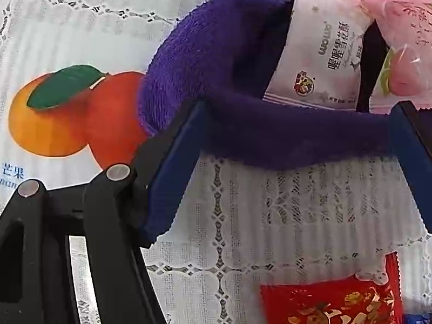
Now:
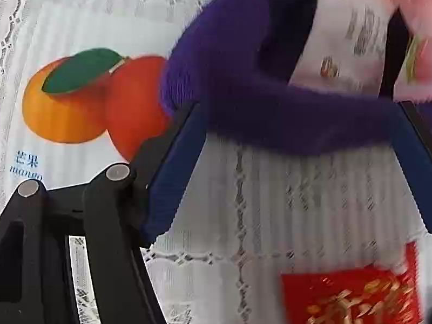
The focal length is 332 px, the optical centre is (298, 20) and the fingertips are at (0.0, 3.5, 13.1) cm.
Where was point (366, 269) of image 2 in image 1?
[346, 280]
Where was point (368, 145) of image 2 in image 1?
[349, 157]
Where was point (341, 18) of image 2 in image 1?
[315, 32]
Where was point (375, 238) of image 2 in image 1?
[355, 250]
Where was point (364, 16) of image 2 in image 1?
[338, 30]
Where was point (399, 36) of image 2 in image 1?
[375, 49]
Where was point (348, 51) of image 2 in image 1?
[322, 65]
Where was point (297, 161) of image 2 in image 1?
[275, 174]
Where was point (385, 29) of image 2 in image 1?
[360, 43]
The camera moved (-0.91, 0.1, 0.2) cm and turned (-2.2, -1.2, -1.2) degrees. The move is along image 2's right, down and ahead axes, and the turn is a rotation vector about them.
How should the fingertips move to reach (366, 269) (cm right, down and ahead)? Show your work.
Match in image 1: (346, 280)
Lens distortion: too large to triangulate
Estimated depth ≈ 12.4 cm
Right of the camera ≈ 3.3 cm
Down from the camera ≈ 12.0 cm
Offset = (right, down, depth) − fingertips = (3.3, 12.0, 12.4) − (0.0, 3.5, 13.1) = (3.3, 8.5, -0.7) cm
Between the fingers? no
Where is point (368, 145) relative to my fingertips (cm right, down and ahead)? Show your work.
Match in image 1: (349, 157)
Lens distortion: too large to triangulate
Estimated depth ≈ 16.6 cm
Right of the camera ≈ 3.8 cm
Down from the camera ≈ 6.7 cm
Offset = (right, down, depth) − fingertips = (3.8, 6.7, 16.6) − (0.0, 3.5, 13.1) = (3.8, 3.2, 3.5) cm
Between the fingers? no
